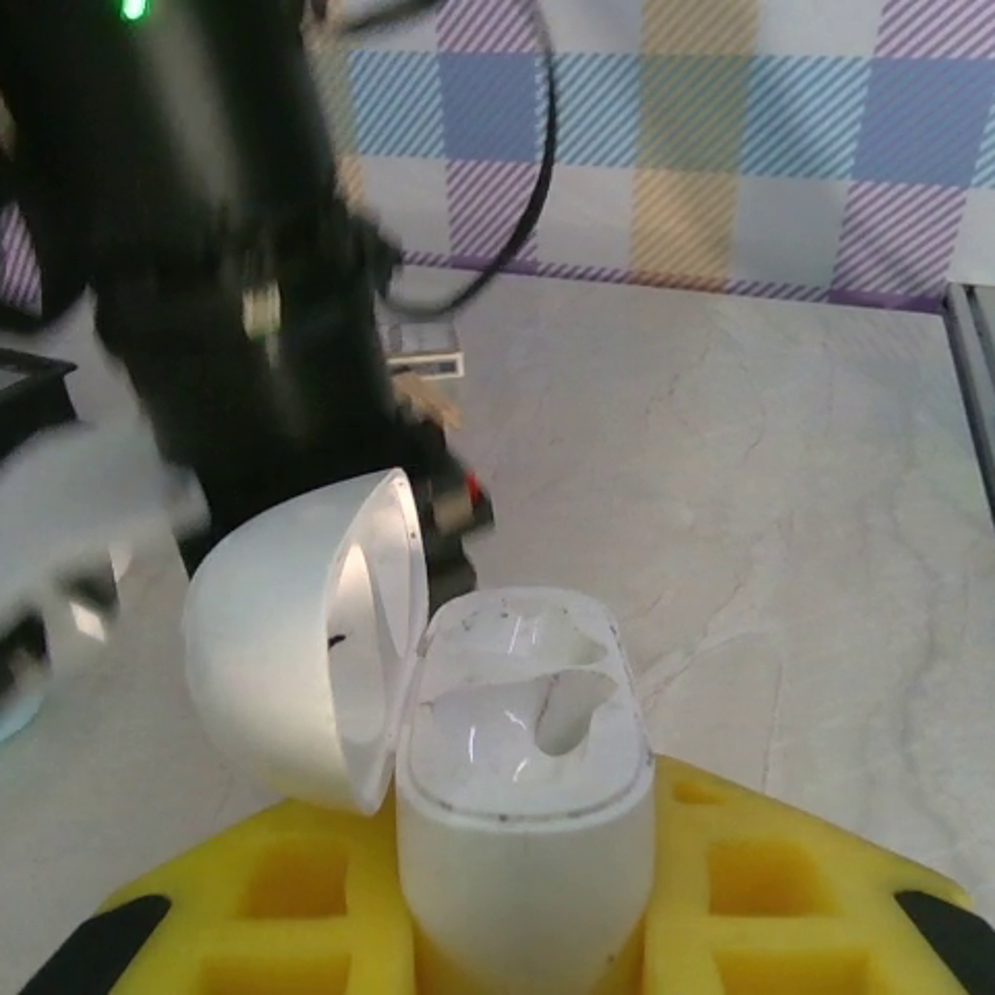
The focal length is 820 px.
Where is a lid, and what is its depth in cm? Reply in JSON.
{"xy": [307, 606], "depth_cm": 6.1}
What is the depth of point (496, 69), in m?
0.687
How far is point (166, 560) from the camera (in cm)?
38.0
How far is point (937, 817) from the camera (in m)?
0.260
